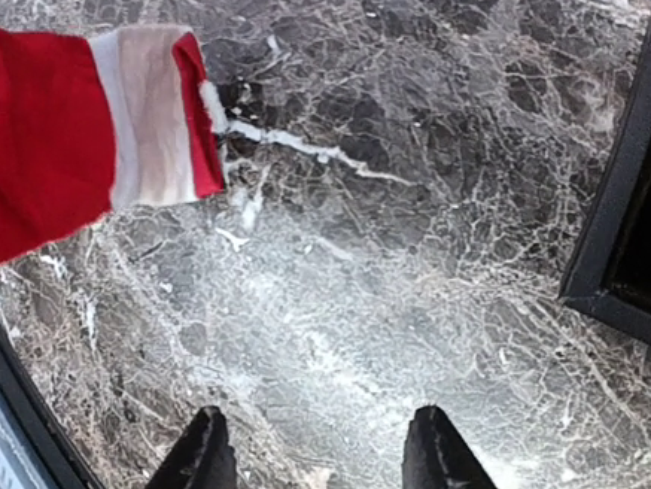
- Which is at a greater distance from the camera, point (x=352, y=130) or point (x=113, y=264)?
- It's point (x=113, y=264).
- How far from the camera would you say point (x=231, y=122) is?
- Point (x=231, y=122) sits about 21.9 centimetres away.
- i need the depth for point (x=48, y=231)
- Roughly 14.6 centimetres.
- From this vantage point, how far off is point (x=237, y=248)?
- I'd estimate 21.7 centimetres.
- Point (x=93, y=416) or point (x=356, y=318): which one is farther away from the camera?
- The farther one is point (x=93, y=416).
